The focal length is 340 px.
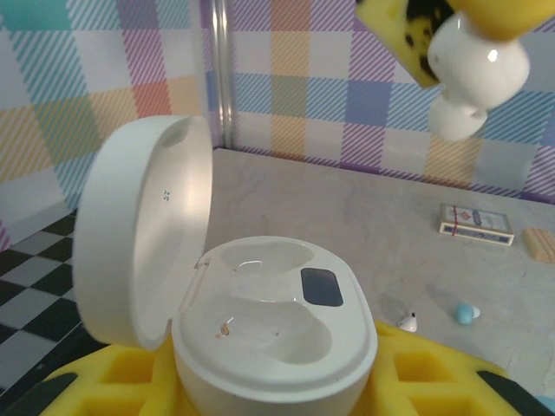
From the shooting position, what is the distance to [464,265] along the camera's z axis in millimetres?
412

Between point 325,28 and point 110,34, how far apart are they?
1.295 feet

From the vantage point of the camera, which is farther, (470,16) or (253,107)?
(253,107)

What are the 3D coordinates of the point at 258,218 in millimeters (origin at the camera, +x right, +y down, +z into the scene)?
(-21, 15, 513)

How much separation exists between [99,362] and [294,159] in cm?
77.9

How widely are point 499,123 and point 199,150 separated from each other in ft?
2.246

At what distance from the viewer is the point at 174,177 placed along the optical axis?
0.082 metres

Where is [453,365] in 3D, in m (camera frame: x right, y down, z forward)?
(0.034, 0.029, 0.062)

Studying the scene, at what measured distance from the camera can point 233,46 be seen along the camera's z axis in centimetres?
77.1

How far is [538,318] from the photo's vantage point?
0.336 metres

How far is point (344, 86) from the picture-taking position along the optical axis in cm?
70.0

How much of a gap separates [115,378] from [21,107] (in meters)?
0.513

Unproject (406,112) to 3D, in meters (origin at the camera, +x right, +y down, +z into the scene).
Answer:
(0.263, -0.191, 0.668)

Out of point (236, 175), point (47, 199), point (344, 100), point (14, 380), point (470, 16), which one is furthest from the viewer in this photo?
point (344, 100)

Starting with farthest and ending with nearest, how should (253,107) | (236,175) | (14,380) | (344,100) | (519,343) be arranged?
(253,107) > (344,100) > (236,175) > (519,343) > (14,380)

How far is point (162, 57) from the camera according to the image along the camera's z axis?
64.5cm

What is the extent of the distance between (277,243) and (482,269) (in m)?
0.401

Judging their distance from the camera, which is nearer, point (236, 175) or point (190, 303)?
point (190, 303)

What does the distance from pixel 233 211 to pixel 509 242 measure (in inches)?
15.22

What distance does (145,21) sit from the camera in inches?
23.29

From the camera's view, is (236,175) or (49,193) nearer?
(49,193)

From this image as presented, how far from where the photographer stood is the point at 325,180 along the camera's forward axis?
63.9cm

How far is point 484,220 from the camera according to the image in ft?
1.539
